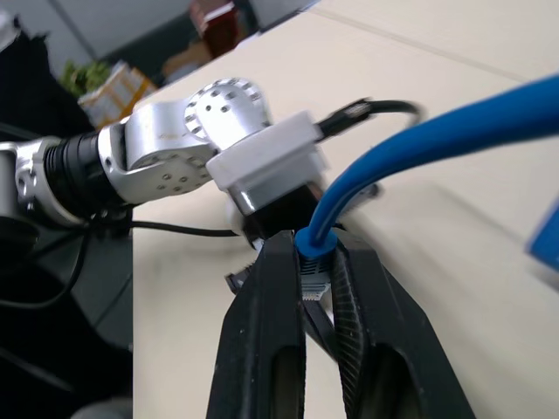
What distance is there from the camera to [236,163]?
15.3 centimetres

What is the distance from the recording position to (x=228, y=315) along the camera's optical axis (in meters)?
0.07

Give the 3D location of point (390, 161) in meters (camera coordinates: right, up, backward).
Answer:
(0.019, 0.008, -0.056)

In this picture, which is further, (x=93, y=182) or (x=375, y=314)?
(x=93, y=182)

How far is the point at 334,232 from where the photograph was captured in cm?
8.9

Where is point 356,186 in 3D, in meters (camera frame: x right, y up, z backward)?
(0.015, 0.004, -0.062)

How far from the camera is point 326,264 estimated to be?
0.285 feet

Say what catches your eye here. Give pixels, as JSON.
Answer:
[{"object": "blue cable", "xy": [418, 140]}]

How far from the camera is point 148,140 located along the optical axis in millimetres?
221

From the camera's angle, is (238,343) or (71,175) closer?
(238,343)

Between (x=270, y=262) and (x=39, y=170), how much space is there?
0.755 ft

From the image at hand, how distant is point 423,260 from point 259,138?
138 mm

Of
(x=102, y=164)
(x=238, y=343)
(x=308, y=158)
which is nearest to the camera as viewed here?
(x=238, y=343)

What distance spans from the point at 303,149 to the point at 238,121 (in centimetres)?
6.8

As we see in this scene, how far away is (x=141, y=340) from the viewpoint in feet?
0.88

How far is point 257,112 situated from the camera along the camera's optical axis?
216mm

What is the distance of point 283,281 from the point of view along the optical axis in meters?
0.07

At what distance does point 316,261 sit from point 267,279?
1.9cm
